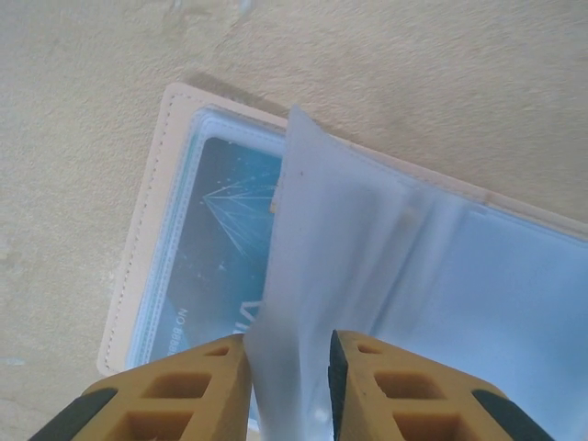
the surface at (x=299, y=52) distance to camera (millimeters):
110
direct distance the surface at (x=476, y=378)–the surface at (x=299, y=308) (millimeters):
48
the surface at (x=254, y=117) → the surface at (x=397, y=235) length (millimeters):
57
